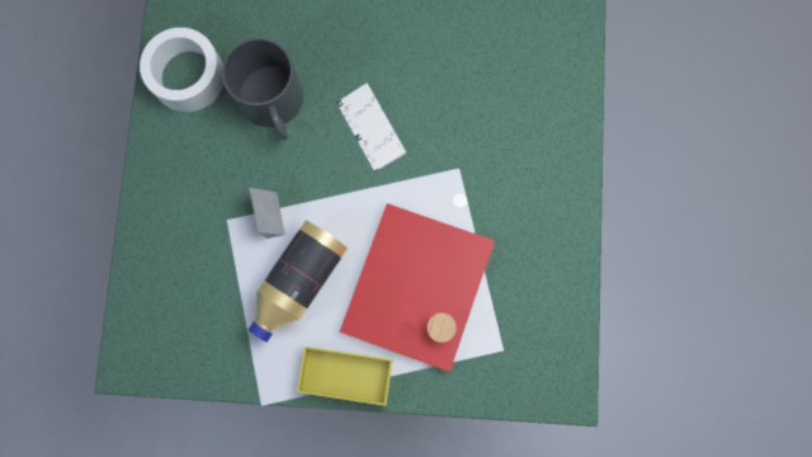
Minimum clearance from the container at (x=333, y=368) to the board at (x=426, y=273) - 0.9 cm
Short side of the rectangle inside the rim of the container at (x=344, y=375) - 5.3 cm
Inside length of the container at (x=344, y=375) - 10.9 cm
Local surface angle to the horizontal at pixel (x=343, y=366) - 0 degrees
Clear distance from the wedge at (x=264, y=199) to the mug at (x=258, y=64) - 7.1 cm
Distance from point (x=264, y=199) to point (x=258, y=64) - 19.5 cm
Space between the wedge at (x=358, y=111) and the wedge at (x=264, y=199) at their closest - 13.2 cm
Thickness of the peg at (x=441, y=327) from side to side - 3.7 cm
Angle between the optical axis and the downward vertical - 10 degrees
